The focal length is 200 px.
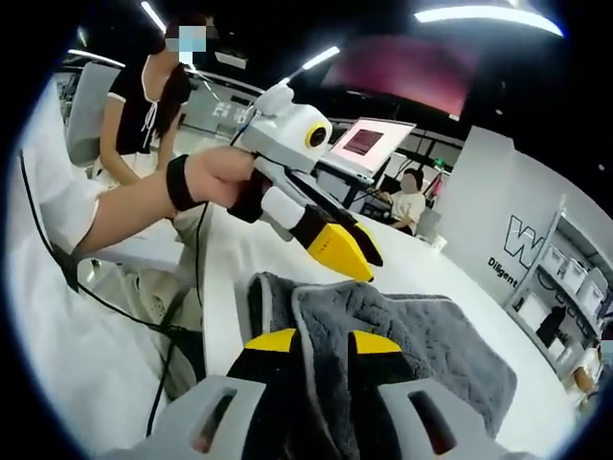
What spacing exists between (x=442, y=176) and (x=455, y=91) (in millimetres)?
2661

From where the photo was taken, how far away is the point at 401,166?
3.85 meters

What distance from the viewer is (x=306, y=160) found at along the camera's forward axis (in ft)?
0.65

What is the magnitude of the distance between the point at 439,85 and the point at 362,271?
648 mm

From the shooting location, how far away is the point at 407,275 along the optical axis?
0.38m

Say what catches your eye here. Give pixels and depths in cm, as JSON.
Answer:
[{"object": "laptop", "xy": [369, 146], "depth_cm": 63.3}]

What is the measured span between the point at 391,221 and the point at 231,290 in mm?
2305

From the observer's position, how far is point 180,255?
28.4 cm

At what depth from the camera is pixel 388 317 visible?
0.16 m

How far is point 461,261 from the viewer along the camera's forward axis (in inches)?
86.39

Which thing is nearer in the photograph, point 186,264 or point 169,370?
point 169,370

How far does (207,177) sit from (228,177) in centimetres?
2.5

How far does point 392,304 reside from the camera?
23.5cm

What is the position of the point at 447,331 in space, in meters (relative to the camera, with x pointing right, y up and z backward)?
(0.185, -0.132, -0.224)

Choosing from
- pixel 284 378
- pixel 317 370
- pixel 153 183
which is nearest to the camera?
pixel 284 378

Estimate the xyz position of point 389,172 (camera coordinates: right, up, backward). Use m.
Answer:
(1.561, 1.447, -4.093)

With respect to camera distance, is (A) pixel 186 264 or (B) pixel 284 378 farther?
(A) pixel 186 264

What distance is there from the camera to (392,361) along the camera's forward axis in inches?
2.85
